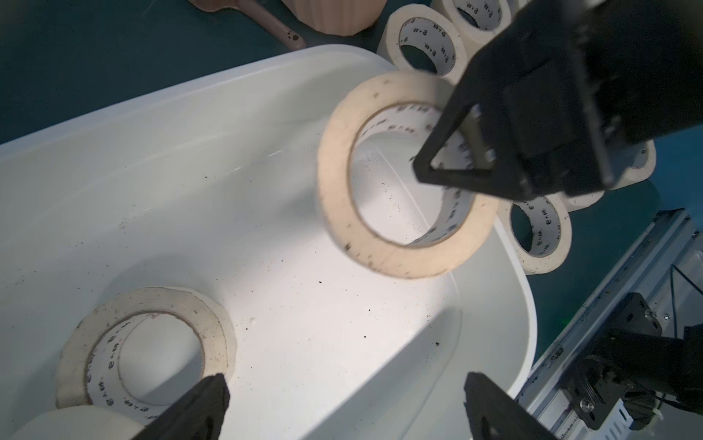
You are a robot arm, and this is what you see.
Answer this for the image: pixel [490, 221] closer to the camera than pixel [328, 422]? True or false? true
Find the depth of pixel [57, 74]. Pixel [57, 74] sits 9.3 inches from the camera.
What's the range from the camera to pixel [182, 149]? The estimated depth of pixel [182, 149] from the camera is 8.6 inches.
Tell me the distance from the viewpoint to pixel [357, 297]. The range from the camera to pixel [357, 297] is 10.6 inches.
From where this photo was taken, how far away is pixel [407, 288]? The z-distance from the camera to pixel [407, 288] is 11.2 inches.
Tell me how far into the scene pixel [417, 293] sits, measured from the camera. In this image, the depth of pixel [417, 293] is roughly 11.3 inches.
